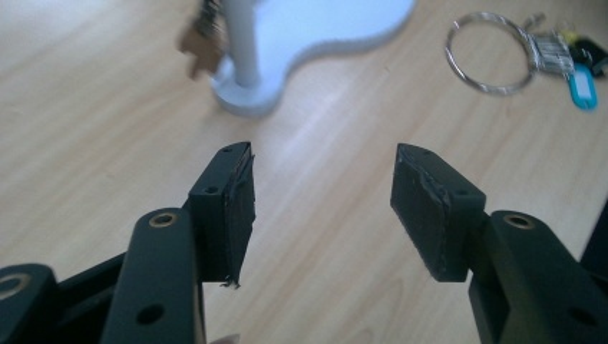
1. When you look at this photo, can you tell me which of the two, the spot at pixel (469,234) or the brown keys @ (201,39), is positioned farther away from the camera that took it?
The brown keys @ (201,39)
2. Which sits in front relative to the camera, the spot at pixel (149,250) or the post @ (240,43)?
The spot at pixel (149,250)
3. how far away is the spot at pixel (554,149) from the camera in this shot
26.6 cm
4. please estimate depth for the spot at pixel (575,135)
27.3 cm
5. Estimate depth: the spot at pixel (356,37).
27.2 cm
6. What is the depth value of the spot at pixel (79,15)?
27.1 cm
